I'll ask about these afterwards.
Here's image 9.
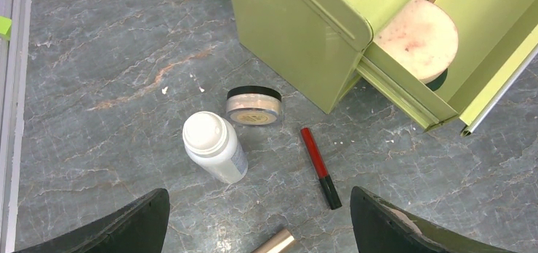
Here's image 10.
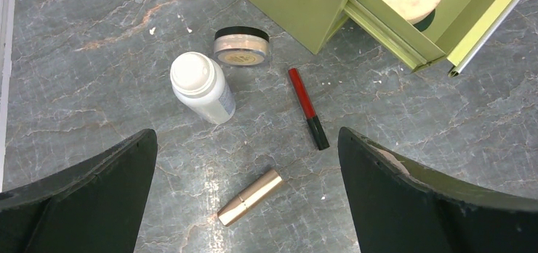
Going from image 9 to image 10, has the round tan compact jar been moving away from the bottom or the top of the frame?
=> the bottom
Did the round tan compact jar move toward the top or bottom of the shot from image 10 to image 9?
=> bottom
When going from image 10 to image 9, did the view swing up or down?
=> up
